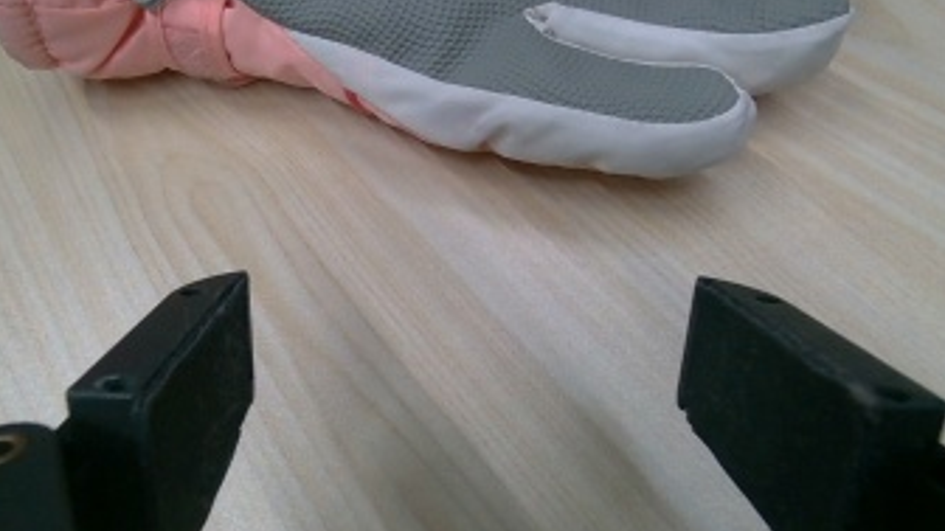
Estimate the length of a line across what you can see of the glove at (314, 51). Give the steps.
Physical span ~ 19.9 cm
Edges: (9, 51), (833, 51)
Span in pixels = 833 - 9 = 824 px
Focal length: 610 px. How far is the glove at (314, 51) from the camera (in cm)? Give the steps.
Depth = focal length * physical span / span in pixels = 610 * 19.9 / 824 = 14.7 cm
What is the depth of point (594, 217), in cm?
14.5
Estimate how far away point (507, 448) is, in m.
0.125
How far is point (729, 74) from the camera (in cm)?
13.9
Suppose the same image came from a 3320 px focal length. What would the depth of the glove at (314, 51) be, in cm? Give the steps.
Depth = focal length * physical span / span in pixels = 3320 * 19.9 / 824 = 80.2 cm
